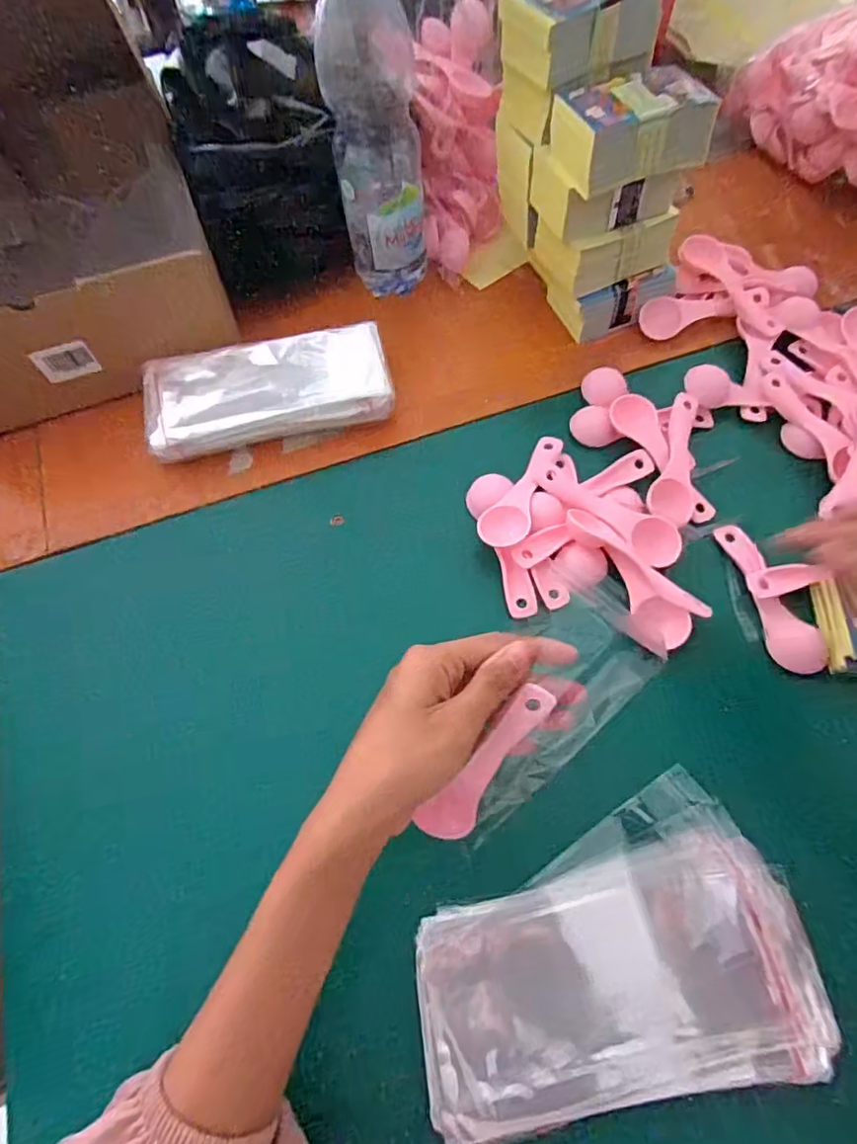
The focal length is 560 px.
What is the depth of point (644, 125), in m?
0.368
